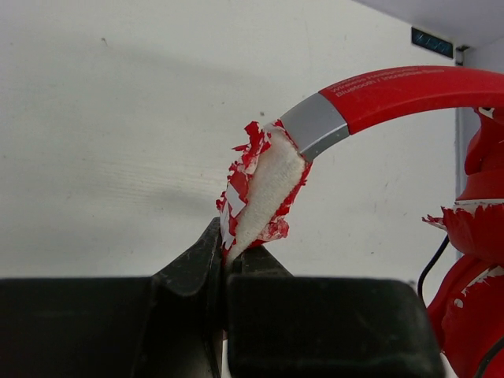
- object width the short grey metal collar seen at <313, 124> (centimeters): 1.4
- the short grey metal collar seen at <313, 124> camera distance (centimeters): 8.4
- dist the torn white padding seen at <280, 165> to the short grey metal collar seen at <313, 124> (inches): 0.6
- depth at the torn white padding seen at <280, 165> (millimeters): 84
